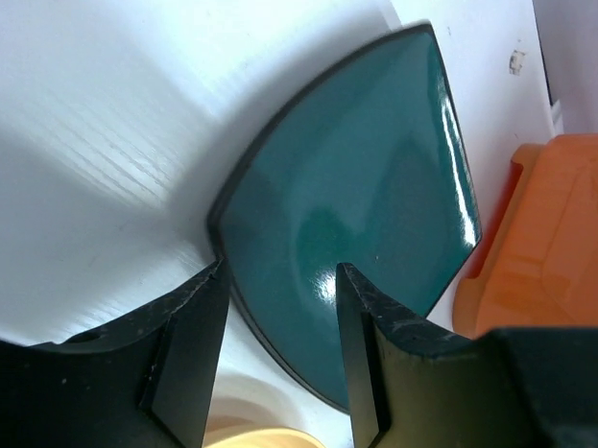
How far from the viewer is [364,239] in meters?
0.215

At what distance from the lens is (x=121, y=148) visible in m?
0.138

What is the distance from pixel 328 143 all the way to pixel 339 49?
58mm

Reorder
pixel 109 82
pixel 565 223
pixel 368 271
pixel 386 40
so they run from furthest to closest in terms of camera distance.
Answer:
pixel 565 223, pixel 368 271, pixel 386 40, pixel 109 82

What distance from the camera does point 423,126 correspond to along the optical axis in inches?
8.89

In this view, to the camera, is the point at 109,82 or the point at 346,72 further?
the point at 346,72

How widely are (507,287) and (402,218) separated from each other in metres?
0.152

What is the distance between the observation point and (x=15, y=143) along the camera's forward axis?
117 millimetres

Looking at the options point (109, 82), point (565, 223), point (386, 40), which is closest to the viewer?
point (109, 82)

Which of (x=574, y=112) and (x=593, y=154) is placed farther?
(x=574, y=112)

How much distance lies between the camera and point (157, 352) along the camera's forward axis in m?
0.076

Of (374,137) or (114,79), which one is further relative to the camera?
(374,137)

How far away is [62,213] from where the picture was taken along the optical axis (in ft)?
0.424

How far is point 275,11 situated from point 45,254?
0.139 meters

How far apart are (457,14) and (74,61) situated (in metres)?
0.255

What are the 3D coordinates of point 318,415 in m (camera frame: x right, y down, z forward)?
(0.013, 0.127, 0.247)

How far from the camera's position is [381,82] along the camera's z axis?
0.640ft

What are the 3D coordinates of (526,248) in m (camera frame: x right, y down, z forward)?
(0.194, 0.021, 0.321)

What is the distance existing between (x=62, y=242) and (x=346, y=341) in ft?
0.340

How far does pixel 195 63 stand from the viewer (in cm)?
15.1

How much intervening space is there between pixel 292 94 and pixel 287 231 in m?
0.068

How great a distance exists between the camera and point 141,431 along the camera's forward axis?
7.1cm

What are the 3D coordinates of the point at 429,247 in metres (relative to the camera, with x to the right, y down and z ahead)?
(0.090, 0.016, 0.261)
